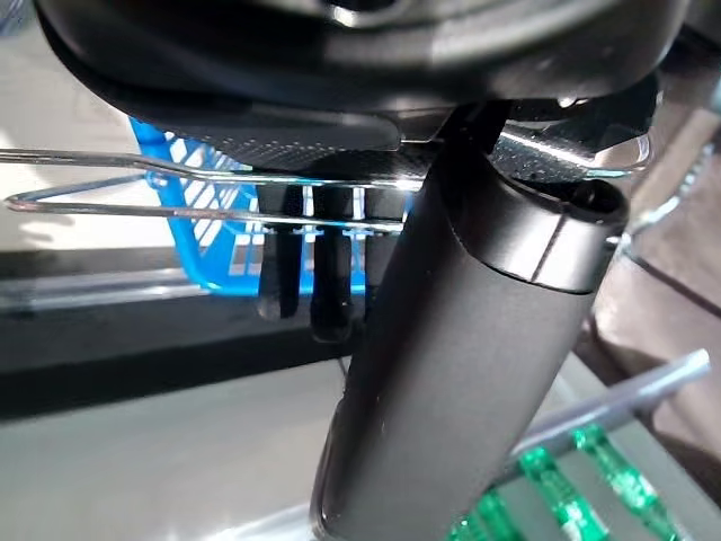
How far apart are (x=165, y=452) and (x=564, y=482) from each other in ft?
2.489

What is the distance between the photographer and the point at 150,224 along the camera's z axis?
0.703 metres

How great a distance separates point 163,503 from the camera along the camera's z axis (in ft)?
2.195

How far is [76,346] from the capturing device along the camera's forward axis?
0.641 m

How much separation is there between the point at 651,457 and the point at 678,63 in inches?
42.23

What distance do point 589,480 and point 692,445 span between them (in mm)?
543

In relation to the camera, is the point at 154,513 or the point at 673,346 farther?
the point at 673,346

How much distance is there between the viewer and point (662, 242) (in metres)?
1.135

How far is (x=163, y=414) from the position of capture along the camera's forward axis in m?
0.775

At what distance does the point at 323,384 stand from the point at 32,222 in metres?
0.671

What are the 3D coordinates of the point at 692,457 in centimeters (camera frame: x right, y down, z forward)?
(105.1, 62.1, 115.8)

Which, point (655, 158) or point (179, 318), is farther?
point (655, 158)

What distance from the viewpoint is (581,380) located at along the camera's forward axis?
119.5 centimetres

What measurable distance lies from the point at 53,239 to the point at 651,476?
1.493 metres

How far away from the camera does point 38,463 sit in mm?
652

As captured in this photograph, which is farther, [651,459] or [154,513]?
[651,459]

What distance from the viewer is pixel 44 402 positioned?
69.0 cm

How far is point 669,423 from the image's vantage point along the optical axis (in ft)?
3.964

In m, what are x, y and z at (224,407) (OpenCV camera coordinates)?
(-0.320, 0.321, 0.821)

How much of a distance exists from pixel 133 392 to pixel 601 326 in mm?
1497

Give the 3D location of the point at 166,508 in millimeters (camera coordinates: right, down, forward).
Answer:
(-365, 444, 662)
